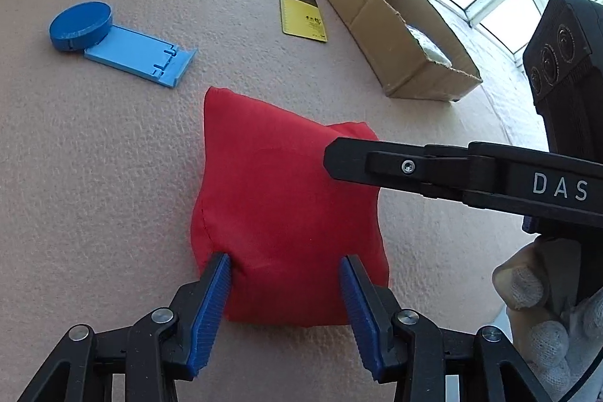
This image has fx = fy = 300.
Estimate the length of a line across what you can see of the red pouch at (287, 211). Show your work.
True size: about 8.6 cm
Edges: (196, 201), (377, 221)
Size in pixels = sqrt((377 - 196)^2 + (221 - 201)^2) = 182 px
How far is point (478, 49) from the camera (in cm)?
74.9
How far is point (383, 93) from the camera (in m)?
0.314
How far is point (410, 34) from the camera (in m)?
0.263
